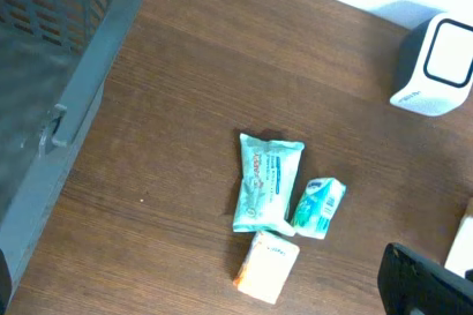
From the end effector fingertips to the packet at 271,157 it is 0.408 meters.
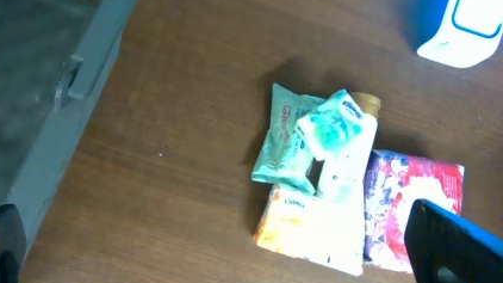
From the end effector fingertips to the packet at 284,161 it is 0.378 meters.
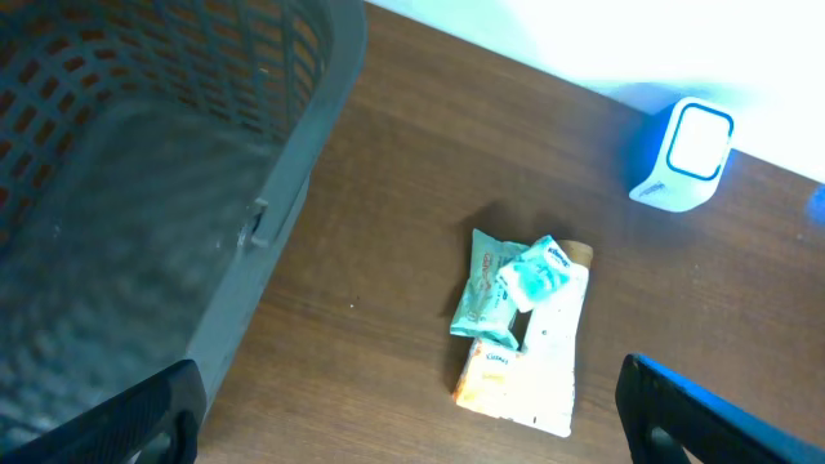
From the end effector fingertips to the packet at 485,313 it is 0.390 meters.
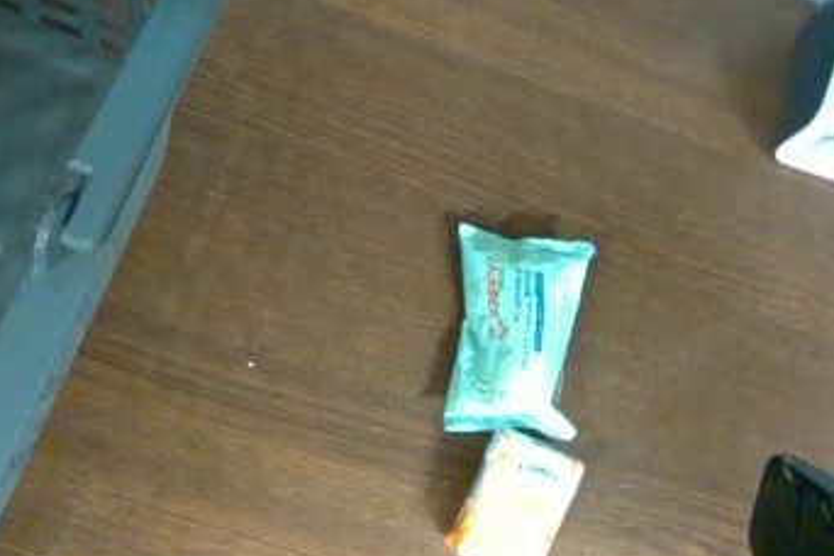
From the end effector fingertips to the packet at 525,274 it is 0.407 meters.
